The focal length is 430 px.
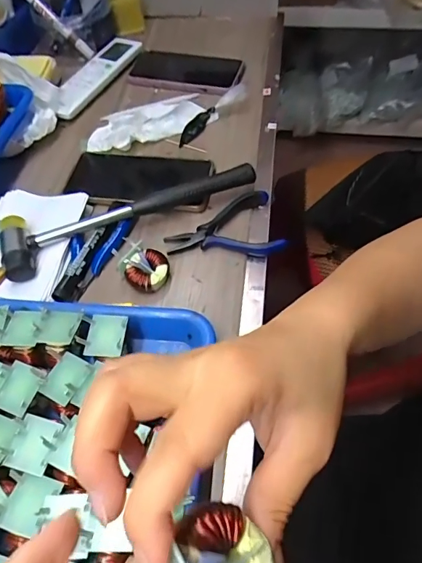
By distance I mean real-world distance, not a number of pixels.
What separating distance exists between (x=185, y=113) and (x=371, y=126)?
3.644ft

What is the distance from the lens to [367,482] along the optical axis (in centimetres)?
41.9

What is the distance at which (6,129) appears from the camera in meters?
0.51

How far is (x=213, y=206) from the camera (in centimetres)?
46.9

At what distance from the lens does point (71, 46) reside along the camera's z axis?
2.132ft

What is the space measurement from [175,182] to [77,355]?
0.27m

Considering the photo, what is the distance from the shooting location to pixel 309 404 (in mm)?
174

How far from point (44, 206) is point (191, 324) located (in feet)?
0.77

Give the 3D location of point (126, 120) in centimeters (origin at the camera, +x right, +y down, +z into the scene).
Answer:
(-10.7, -20.2, 54.4)

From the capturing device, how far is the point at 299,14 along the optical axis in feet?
3.90

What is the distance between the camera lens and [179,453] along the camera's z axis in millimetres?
140

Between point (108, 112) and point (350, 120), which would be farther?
point (350, 120)

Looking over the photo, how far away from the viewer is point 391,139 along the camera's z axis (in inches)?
58.34

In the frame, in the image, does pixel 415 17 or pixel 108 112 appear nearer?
pixel 108 112

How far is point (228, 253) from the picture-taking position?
432mm

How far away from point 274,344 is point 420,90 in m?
1.44

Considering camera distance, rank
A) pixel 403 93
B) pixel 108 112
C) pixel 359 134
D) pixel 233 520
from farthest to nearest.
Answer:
pixel 359 134, pixel 403 93, pixel 108 112, pixel 233 520

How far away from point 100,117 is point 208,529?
0.54 meters

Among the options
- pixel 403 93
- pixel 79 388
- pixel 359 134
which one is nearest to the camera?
pixel 79 388

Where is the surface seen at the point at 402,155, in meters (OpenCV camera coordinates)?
(0.283, -0.188, 0.640)

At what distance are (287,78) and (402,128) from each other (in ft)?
1.39

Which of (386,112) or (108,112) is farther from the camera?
(386,112)

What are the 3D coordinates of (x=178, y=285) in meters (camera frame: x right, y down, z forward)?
(-0.032, 0.004, 0.420)
